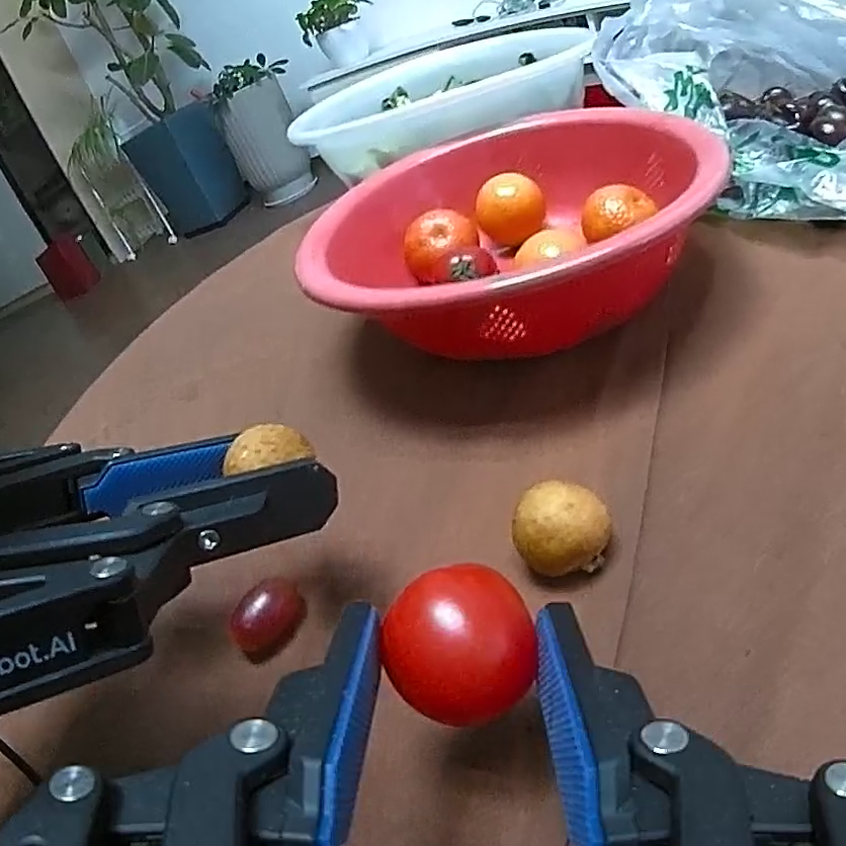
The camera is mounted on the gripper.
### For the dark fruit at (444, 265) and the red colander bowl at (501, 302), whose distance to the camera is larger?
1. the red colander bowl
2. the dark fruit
2

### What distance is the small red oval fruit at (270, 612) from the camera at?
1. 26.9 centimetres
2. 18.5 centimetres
2

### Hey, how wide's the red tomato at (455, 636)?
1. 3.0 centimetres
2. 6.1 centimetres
1

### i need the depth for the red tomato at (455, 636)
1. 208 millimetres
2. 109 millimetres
2

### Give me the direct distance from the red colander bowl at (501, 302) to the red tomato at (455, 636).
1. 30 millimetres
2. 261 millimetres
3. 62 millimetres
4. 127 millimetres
4

